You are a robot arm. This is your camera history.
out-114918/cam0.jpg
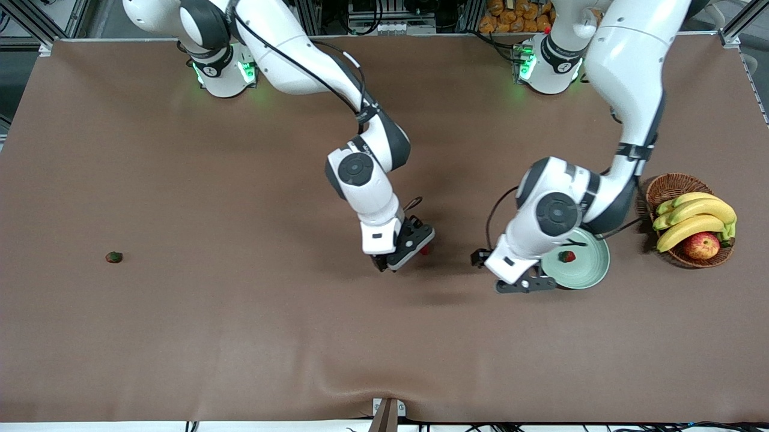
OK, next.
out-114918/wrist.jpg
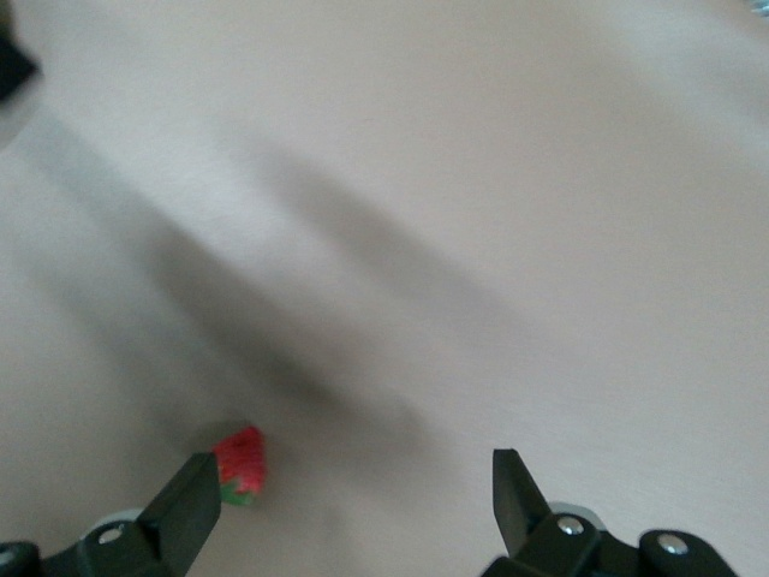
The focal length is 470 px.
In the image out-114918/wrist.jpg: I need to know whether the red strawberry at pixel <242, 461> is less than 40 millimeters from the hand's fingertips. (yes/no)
no

